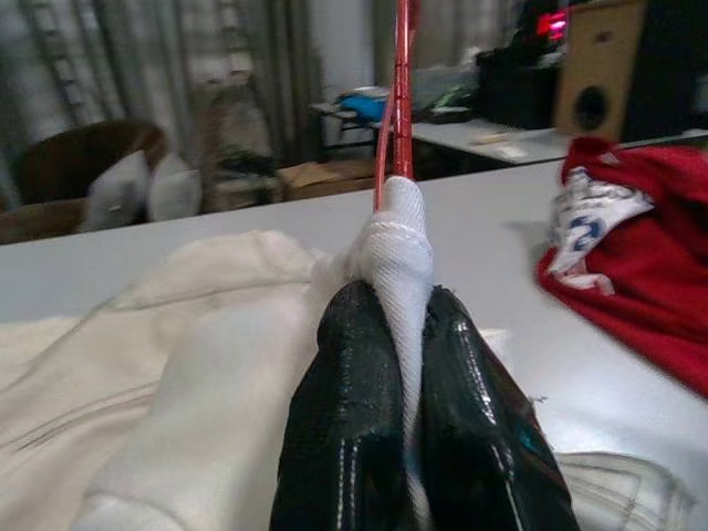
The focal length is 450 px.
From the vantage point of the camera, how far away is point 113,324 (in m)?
0.288

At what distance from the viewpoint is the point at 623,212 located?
47.1 cm

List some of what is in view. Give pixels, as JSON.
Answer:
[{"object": "hanger", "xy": [401, 87]}]

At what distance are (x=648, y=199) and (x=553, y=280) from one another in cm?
13.2

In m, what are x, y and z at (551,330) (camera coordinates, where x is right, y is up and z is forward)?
(0.191, -0.062, 0.428)

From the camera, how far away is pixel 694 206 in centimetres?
43.6

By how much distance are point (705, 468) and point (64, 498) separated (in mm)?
361

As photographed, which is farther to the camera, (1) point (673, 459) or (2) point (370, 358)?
(1) point (673, 459)

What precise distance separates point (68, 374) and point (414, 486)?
0.258 m

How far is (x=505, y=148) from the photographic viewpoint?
118.2cm

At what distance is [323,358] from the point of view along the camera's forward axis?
6.7 centimetres

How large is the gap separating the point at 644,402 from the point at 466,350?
349 millimetres

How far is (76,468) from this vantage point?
0.205m

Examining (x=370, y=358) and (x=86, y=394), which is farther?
(x=86, y=394)

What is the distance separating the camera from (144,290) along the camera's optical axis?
0.321 m

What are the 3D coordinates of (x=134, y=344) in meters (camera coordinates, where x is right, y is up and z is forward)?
(-0.135, -0.048, 0.274)

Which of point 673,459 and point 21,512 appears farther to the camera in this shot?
point 673,459

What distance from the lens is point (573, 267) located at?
1.569 feet
